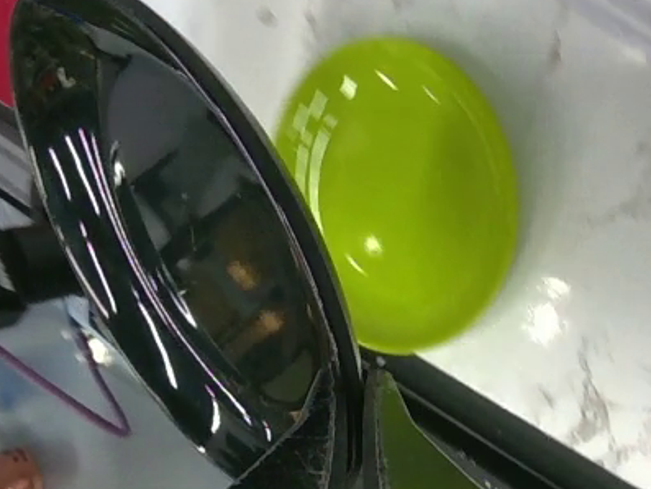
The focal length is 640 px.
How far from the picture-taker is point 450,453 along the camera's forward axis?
32.6cm

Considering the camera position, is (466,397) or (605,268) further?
(466,397)

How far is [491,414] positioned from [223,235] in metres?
0.19

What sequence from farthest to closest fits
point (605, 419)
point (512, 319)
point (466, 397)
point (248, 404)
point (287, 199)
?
point (466, 397)
point (512, 319)
point (605, 419)
point (248, 404)
point (287, 199)

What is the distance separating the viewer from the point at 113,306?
0.22 m

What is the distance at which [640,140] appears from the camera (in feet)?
0.78

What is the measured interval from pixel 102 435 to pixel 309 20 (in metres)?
0.44

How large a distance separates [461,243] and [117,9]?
0.19 metres

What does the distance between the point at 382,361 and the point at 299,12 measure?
0.635 feet

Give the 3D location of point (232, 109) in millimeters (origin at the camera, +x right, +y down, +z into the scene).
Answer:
(-17, -25, 121)

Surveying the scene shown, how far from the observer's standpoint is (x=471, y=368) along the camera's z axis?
1.015 feet

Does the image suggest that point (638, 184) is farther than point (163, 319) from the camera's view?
Yes

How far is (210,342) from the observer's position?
203 millimetres

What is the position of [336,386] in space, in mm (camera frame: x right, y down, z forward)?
(2, 28, 125)

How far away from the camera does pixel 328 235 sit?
0.35 metres

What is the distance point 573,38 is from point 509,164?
0.177ft

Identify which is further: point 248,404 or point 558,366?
point 558,366

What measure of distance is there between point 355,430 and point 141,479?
0.51m

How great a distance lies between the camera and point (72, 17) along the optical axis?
161 millimetres

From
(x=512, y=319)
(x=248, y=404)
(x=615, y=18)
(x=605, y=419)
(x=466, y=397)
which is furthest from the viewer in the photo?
(x=466, y=397)

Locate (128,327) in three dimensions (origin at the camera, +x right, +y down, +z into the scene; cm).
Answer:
(-6.7, 2.9, 22.3)

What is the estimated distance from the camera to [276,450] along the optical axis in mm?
94

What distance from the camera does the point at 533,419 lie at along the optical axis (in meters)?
0.29
